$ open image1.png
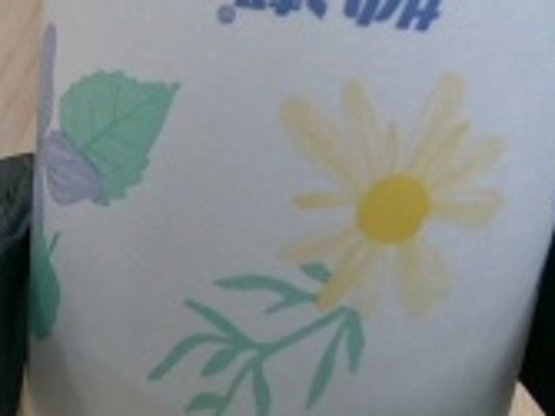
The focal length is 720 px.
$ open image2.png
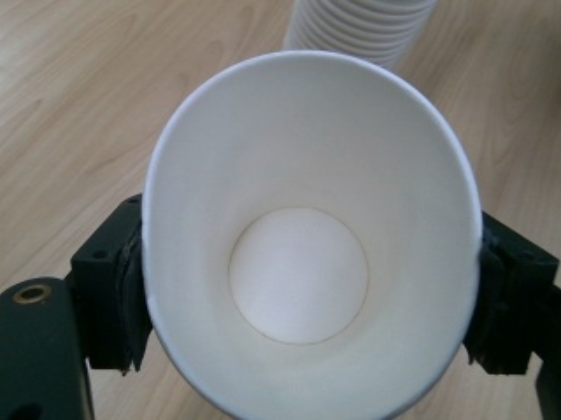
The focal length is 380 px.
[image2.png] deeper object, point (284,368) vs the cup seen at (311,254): The cup seen at (311,254)
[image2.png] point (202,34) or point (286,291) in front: Point (286,291)
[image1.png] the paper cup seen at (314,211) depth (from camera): 65 millimetres
